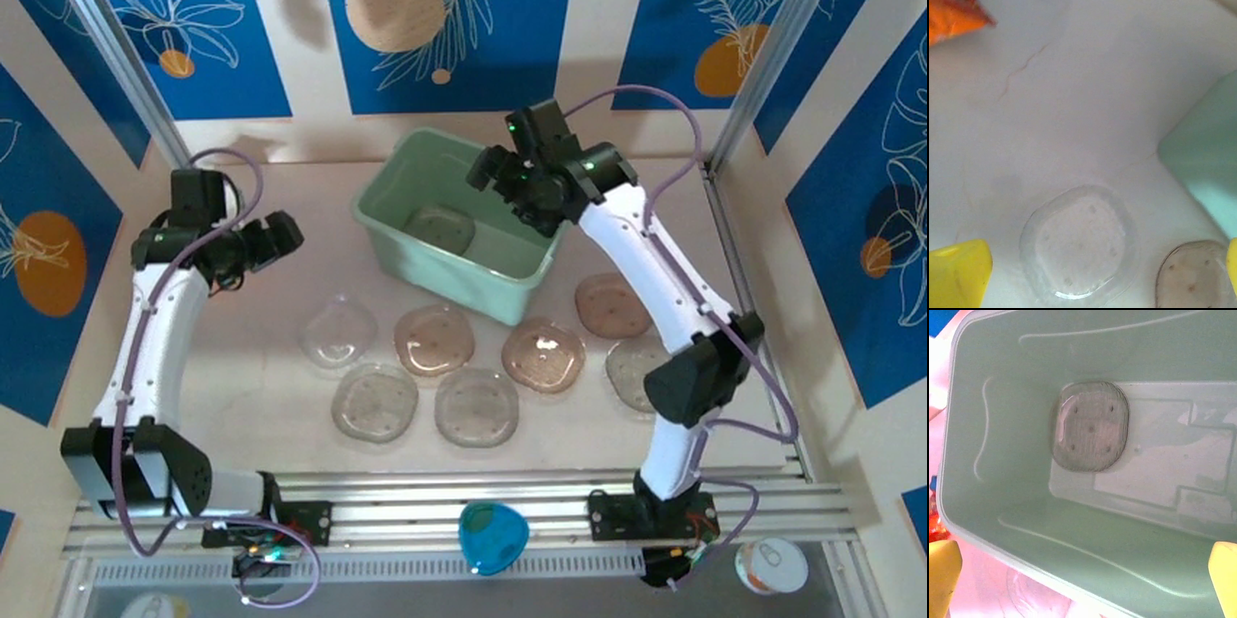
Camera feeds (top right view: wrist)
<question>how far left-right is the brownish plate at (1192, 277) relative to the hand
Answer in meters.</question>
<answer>Around 0.126 m right.</answer>
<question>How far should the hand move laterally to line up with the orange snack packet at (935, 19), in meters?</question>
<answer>0.158 m left, roughly.</answer>
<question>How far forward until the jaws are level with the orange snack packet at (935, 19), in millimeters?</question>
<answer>About 193 mm along the axis.</answer>
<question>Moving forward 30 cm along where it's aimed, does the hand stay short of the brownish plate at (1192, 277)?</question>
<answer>no</answer>
